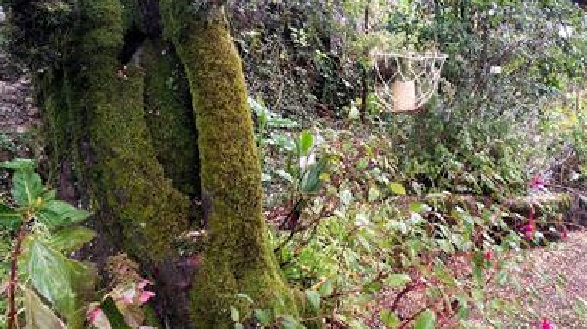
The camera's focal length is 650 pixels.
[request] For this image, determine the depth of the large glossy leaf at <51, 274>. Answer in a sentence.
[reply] It's roughly 114 centimetres from the lens.
